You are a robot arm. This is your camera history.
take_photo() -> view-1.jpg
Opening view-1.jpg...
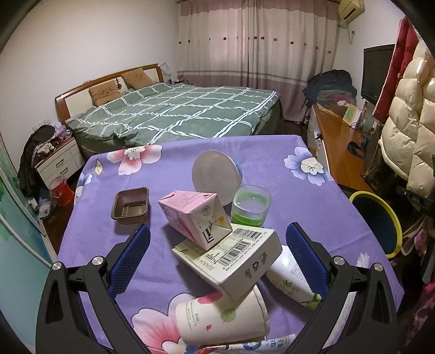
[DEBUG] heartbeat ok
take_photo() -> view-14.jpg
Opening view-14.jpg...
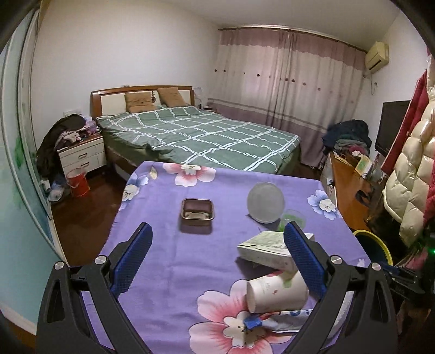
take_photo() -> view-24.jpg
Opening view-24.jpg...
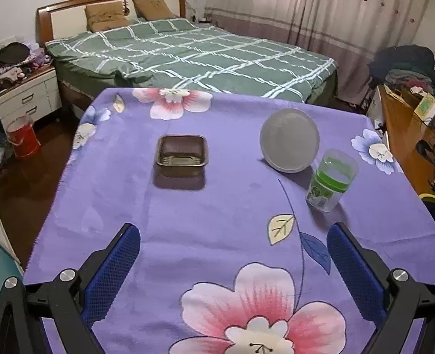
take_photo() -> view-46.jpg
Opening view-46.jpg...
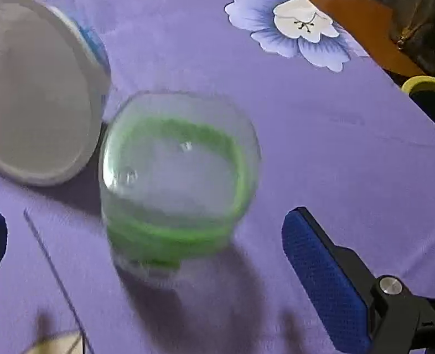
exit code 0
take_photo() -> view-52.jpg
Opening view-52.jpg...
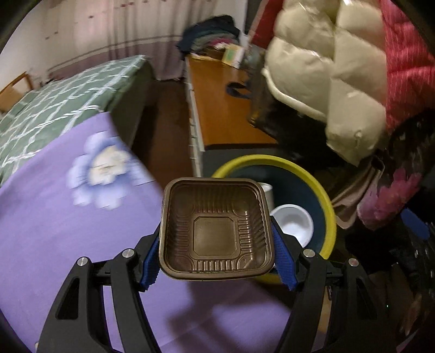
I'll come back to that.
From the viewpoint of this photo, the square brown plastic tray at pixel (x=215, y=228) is 0.119 meters away.
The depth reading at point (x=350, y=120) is 0.184 meters.
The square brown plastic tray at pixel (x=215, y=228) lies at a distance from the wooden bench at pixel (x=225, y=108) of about 0.647 meters.
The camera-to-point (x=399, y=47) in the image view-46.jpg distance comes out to 0.665 meters.
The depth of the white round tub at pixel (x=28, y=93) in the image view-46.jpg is 0.128 meters.
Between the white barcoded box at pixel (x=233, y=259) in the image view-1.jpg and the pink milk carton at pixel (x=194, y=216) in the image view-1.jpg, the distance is 0.054 meters.
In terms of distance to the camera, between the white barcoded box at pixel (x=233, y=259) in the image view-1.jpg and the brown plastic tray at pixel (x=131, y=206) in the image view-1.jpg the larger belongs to the brown plastic tray.
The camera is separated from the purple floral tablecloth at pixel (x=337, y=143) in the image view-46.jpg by 0.217 meters.
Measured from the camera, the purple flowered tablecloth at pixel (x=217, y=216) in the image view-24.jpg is 0.274 meters away.
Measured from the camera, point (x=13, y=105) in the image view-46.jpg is 0.132 meters away.
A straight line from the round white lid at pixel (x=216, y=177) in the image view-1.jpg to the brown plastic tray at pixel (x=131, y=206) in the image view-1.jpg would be 0.175 meters long.
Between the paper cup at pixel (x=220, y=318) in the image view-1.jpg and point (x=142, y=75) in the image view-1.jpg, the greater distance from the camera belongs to point (x=142, y=75) in the image view-1.jpg.
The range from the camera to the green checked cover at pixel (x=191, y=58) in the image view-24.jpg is 1.294 meters.
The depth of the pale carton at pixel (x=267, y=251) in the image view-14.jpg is 0.227 meters.
